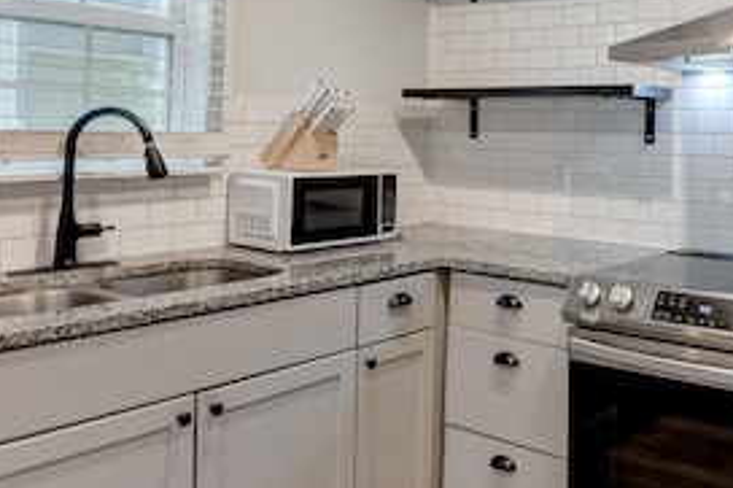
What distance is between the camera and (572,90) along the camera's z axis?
2.83 m

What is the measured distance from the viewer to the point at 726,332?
1.98 meters

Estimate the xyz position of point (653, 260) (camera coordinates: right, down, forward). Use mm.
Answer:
(922, 59, 2626)

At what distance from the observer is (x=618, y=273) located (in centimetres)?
232

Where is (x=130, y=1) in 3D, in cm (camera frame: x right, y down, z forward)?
(-71, -76, 274)

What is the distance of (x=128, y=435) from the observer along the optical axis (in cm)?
208

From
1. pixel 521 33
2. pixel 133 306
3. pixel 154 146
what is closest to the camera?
pixel 133 306

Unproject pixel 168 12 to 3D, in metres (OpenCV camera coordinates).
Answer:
(-0.62, -0.75, 2.83)

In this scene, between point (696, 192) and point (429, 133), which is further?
point (429, 133)

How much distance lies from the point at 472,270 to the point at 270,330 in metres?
0.65

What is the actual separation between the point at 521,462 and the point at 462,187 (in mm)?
1283

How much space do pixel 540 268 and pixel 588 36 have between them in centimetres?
108

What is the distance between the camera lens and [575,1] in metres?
3.08

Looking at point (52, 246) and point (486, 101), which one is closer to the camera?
point (52, 246)

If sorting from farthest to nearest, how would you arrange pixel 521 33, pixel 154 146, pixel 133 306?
pixel 521 33 → pixel 154 146 → pixel 133 306

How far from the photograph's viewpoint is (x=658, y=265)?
2.50 metres

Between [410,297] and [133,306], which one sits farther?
[410,297]

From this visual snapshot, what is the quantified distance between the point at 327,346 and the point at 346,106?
0.86 meters

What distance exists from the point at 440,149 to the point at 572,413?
1525 mm

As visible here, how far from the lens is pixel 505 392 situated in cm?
261

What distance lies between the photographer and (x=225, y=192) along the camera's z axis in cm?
297

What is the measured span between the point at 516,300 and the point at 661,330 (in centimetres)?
54

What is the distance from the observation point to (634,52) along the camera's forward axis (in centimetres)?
224
